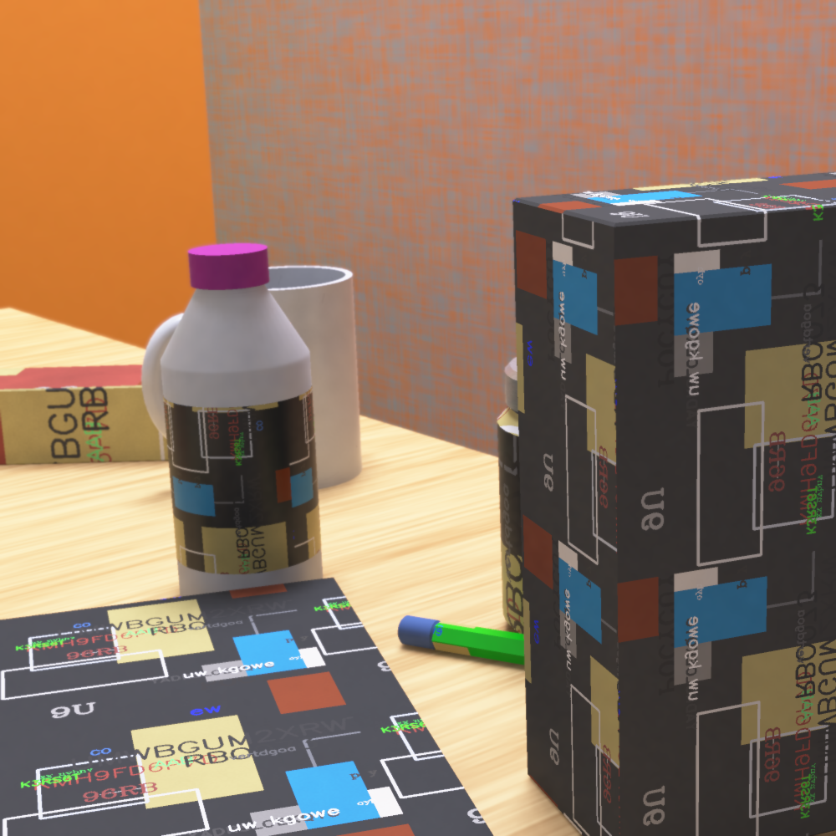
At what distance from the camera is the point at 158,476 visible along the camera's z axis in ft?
2.59

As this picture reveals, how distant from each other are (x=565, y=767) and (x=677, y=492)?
9.4 centimetres

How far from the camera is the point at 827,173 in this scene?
1.474ft

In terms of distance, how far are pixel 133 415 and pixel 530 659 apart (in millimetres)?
406

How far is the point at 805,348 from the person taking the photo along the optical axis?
0.39 m

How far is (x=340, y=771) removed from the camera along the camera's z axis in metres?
0.45

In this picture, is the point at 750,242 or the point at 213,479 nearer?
the point at 750,242

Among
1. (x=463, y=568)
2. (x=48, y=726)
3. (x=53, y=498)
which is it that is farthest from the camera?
(x=53, y=498)

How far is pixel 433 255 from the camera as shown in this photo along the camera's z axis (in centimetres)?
114.5

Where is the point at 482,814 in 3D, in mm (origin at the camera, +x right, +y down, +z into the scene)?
(18, 112, 445)

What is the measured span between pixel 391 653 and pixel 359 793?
12.3cm

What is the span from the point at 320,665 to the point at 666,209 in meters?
0.21

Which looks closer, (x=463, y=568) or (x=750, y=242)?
(x=750, y=242)

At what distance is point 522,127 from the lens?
1.04m

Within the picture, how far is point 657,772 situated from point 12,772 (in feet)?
0.61

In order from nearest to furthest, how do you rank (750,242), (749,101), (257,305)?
(750,242) → (257,305) → (749,101)

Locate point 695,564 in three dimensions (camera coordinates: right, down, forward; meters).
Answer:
(0.069, 0.037, 0.394)

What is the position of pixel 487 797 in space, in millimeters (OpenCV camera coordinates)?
(20, 109, 454)

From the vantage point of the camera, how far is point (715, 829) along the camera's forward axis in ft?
1.36

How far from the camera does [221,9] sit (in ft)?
4.33

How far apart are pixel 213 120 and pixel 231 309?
81.1 centimetres

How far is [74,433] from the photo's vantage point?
81.4cm
